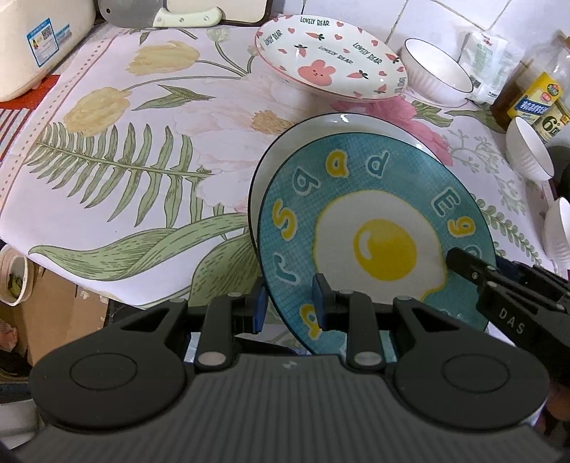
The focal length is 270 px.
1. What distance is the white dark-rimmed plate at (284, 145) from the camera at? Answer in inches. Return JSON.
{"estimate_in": 7.7}
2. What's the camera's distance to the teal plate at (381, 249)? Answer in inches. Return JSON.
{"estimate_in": 7.7}
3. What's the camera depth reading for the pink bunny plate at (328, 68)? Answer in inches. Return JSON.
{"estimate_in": 11.8}
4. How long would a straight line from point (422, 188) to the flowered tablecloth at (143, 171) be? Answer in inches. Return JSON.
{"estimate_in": 9.9}
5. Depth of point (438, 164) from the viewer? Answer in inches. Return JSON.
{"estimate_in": 8.2}
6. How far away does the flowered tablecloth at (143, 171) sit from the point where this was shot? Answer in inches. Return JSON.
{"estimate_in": 8.4}
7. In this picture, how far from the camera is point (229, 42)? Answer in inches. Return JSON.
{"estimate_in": 11.8}
